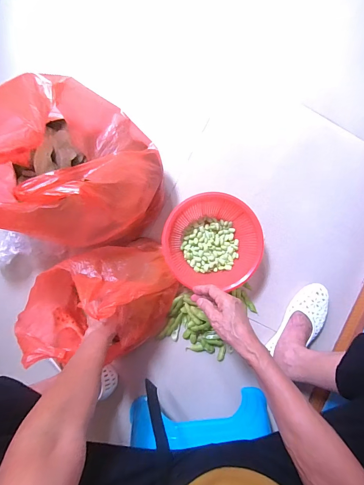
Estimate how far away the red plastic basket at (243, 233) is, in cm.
60.1
